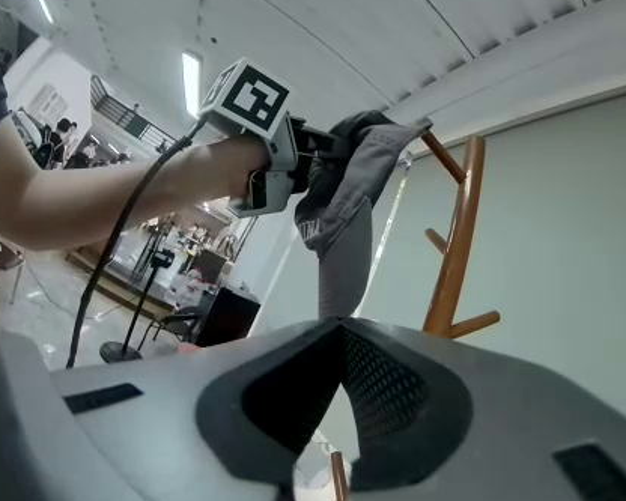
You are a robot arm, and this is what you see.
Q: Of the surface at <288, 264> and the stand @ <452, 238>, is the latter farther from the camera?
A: nope
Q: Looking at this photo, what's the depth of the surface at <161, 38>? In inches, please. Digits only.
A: 63.3
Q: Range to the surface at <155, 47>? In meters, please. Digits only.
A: 1.770
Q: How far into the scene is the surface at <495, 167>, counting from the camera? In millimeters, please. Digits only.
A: 884
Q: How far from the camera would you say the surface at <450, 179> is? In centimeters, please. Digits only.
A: 113.4
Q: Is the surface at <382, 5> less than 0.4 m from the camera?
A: nope
